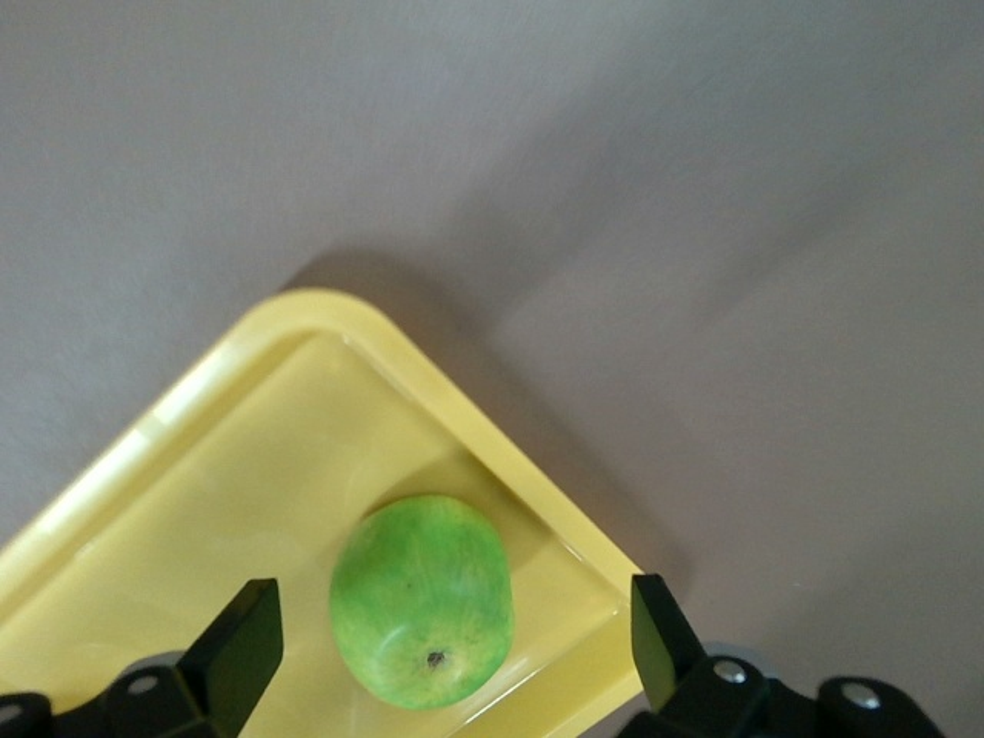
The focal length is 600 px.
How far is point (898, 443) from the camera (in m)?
0.303
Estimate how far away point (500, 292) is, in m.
0.249
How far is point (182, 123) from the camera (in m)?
0.211
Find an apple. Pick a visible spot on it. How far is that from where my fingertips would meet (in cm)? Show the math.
Where the fingertips would meet: at (456, 588), depth ~ 16.4 cm
Apple: at (422, 588), depth ~ 22.1 cm
Forward = object depth - fingertip depth = 22.1 - 16.4 = 5.7 cm
Right of the fingertips ~ -1.7 cm
Down from the fingertips ~ 2.1 cm
Distance = sqrt(forward**2 + right**2 + down**2) = sqrt(5.7**2 + (-1.7)**2 + 2.1**2) = 6.3 cm
